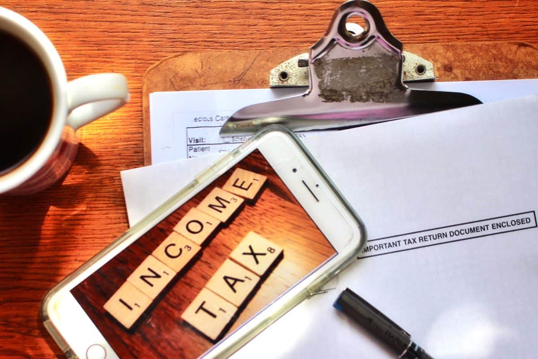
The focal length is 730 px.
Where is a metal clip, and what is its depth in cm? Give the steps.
Position in the image: (301, 74)
Edges: (269, 72), (432, 64)
Size in pixels = sqrt((432 - 269)^2 + (72 - 64)^2) = 163 px
Real size: about 8.1 cm
Distance from the camera = focal length * real size / size in pixels = 730 * 8.1 / 163 = 36.3 cm
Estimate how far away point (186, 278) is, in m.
0.337
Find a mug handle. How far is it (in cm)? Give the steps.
Position in the image: (94, 97)
Edges: (67, 116), (126, 80)
Size in pixels = sqrt((126 - 67)^2 + (116 - 80)^2) = 69 px
Real size: about 2.9 cm
Distance from the camera = focal length * real size / size in pixels = 730 * 2.9 / 69 = 30.7 cm
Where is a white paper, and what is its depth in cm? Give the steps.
Position in the image: (199, 120)
Edges: (151, 136), (303, 89)
Size in pixels = sqrt((303 - 151)^2 + (136 - 89)^2) = 159 px
Real size: about 7.8 cm
Distance from the camera = focal length * real size / size in pixels = 730 * 7.8 / 159 = 35.8 cm
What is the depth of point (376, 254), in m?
0.345
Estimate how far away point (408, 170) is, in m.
0.355
